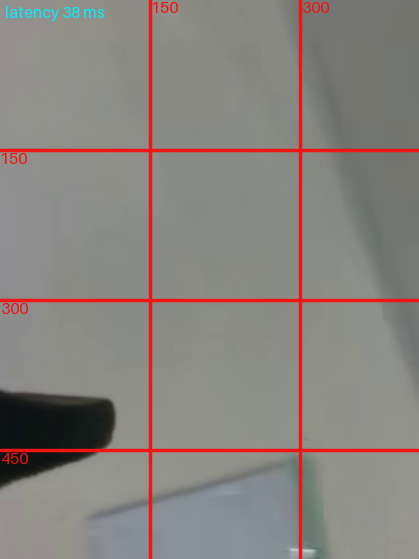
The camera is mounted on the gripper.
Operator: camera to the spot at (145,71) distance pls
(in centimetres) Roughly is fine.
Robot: ~75 centimeters.
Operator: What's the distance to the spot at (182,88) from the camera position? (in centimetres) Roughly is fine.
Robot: ~77 centimeters.
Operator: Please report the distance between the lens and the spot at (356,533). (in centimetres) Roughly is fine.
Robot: ~77 centimeters.
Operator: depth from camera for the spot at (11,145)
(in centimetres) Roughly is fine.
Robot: ~68 centimeters.
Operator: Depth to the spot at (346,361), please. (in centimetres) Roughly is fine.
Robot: ~80 centimeters.
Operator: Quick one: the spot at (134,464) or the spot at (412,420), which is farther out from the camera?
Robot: The spot at (412,420).
